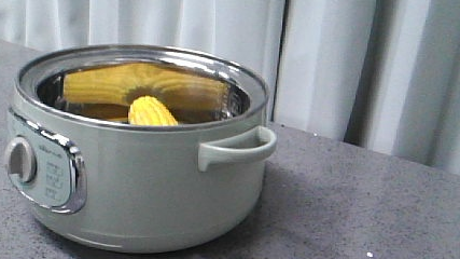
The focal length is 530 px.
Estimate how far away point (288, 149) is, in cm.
71.3
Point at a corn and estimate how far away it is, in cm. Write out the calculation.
Pixel: (148, 110)
Endpoints: (129, 110), (169, 111)
Size in pixels = √((169 - 129)² + (111 - 110)²) = 40 px
True size ≈ 4.2 cm
Distance = focal length · true size / size in pixels = 530 · 4.2 / 40 = 55.6 cm
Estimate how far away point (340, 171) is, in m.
0.673
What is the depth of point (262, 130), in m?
0.464
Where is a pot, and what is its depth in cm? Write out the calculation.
Pixel: (112, 185)
Endpoints: (5, 148), (274, 148)
Size in pixels = 274 - 5 = 269 px
True size ≈ 22.6 cm
Distance = focal length · true size / size in pixels = 530 · 22.6 / 269 = 44.5 cm
